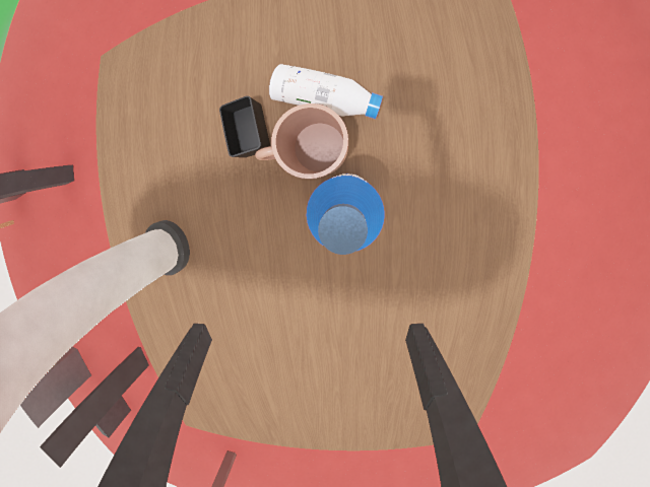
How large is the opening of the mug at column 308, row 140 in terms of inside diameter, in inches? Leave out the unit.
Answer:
2.6
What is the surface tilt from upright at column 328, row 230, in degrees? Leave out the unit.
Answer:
90
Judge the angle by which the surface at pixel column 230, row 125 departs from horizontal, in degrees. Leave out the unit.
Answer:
89
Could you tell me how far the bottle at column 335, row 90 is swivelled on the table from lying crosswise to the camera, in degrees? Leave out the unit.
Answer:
17
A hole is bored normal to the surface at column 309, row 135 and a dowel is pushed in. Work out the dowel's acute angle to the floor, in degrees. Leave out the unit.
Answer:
90
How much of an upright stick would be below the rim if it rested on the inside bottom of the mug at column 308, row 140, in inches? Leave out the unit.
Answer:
3.2
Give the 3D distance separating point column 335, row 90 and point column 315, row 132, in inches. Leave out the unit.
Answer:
2.6
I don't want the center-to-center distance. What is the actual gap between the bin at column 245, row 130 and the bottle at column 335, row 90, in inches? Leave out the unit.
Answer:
0.8
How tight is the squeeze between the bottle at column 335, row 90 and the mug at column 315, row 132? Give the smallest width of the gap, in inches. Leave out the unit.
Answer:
0.3
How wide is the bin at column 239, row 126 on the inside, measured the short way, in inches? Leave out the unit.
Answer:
1.6
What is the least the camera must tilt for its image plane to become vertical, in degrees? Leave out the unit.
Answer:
73
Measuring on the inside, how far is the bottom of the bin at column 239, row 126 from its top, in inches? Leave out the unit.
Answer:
1.5
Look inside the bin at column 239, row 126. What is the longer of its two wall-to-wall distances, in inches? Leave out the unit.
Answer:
2.6
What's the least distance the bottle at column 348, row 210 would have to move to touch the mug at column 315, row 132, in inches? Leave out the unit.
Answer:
0.2
